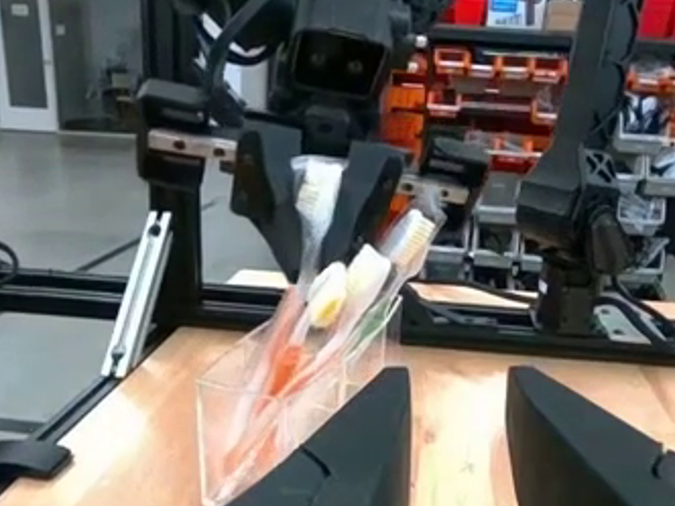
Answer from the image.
distance from camera to pixel column 336, row 7: 31 cm
pixel column 436, row 82 z distance from camera: 223 cm
3D distance between pixel column 336, row 7 and pixel column 7, row 29: 560 cm
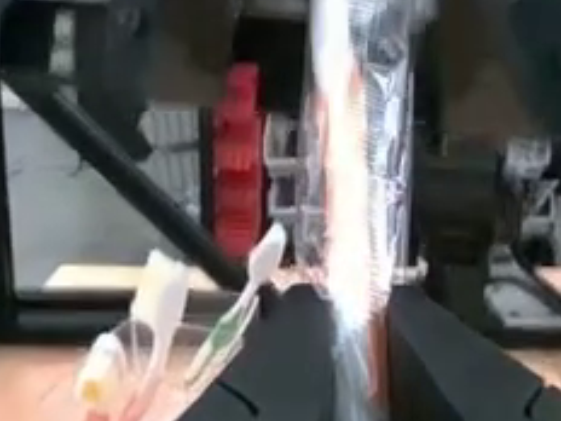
distance from camera to pixel column 424, row 388: 8 cm
pixel column 201, row 32 z distance from camera: 16 cm
3D distance between pixel column 424, row 388 and pixel column 59, row 419: 46 cm
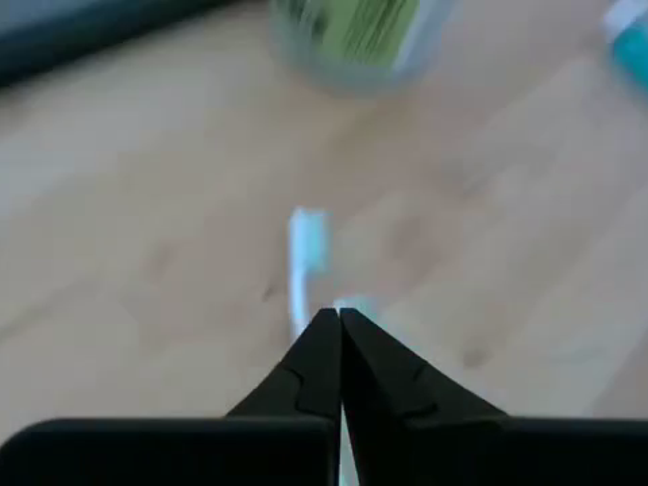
distance from camera to pixel column 65, row 367: 16 cm
pixel column 62, row 201 z distance from camera: 19 cm
3D distance between pixel column 65, row 367 and pixel column 299, row 396: 14 cm
